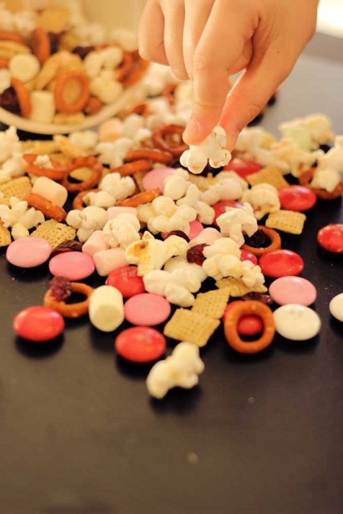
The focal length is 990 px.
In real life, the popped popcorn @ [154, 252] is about two centimetres long.
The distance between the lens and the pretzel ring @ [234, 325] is thirty centimetres.
